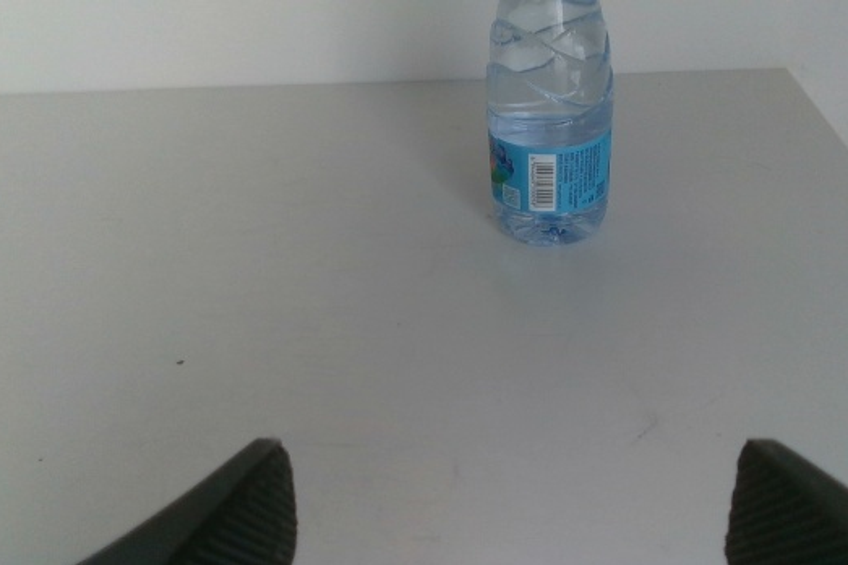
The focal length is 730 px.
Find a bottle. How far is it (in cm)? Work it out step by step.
Location: (548, 120)
Endpoints: (487, 122), (612, 122)
Size in pixels = 612 − 487 = 125 px
Actual size ≈ 6.4 cm
Depth = focal length × actual size / size in pixels = 730 × 6.4 / 125 = 37.4 cm
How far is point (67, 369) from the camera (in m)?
0.348
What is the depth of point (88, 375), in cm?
34.3
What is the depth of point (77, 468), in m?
0.298
